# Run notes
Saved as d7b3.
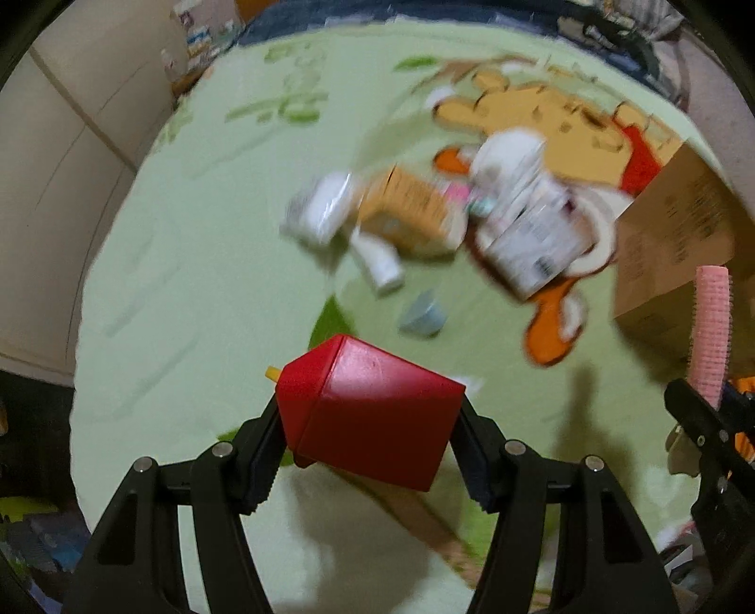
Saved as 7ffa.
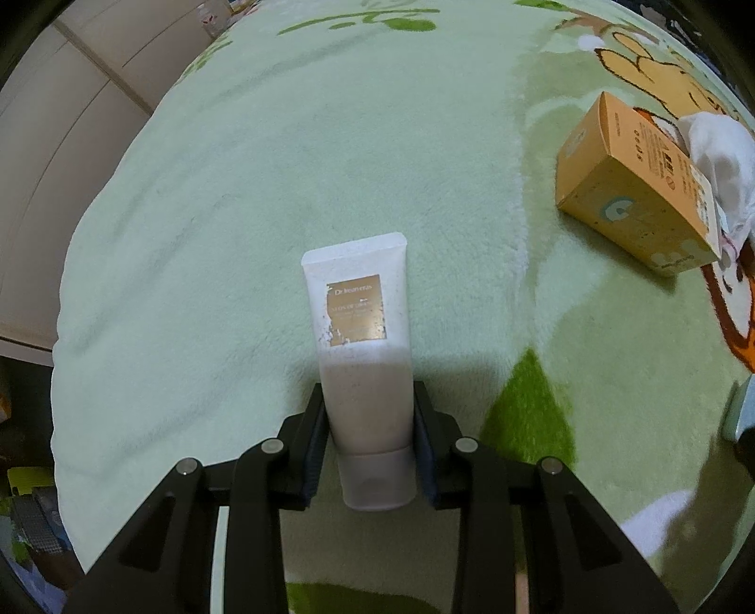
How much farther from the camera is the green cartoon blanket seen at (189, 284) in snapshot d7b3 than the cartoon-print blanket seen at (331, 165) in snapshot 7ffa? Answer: 17.4 cm.
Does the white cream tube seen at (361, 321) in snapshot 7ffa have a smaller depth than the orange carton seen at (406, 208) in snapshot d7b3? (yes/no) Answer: Yes.
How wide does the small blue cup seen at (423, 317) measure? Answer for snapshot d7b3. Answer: Approximately 3.4 cm.
